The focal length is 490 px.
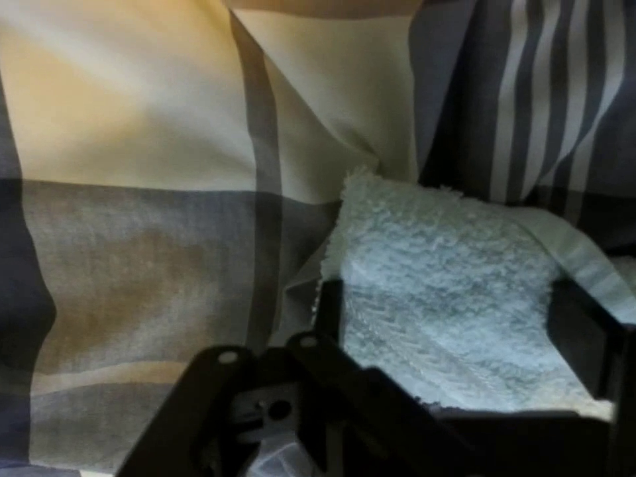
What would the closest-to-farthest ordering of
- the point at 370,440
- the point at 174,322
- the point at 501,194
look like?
the point at 370,440
the point at 501,194
the point at 174,322

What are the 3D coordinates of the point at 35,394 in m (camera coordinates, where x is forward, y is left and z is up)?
(0.190, 0.104, -0.058)

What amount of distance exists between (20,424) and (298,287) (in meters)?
0.12

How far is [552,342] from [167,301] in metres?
0.14

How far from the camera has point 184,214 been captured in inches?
6.62

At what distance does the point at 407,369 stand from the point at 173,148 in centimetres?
10.7

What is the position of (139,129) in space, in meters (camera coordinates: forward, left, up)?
(0.154, 0.054, 0.033)

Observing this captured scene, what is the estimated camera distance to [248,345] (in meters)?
0.19

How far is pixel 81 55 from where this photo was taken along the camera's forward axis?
14.1 centimetres

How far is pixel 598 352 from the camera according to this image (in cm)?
12.6

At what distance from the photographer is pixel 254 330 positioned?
18.7cm

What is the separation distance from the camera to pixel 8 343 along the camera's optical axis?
0.19 m

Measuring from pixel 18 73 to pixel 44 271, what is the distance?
0.07m

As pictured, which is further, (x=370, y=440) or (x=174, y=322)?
(x=174, y=322)

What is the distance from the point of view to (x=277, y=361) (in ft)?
0.39

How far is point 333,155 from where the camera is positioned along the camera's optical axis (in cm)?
15.5

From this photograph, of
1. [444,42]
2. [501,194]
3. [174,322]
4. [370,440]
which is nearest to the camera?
[370,440]

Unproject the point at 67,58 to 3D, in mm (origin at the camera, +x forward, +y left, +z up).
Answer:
(143, 69, 50)

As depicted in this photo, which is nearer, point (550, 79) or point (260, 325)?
point (550, 79)

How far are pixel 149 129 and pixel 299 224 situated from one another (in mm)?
55

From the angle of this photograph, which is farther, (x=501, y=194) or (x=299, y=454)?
(x=299, y=454)

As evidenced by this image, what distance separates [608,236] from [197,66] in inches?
5.50

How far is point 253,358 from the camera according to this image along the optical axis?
117mm
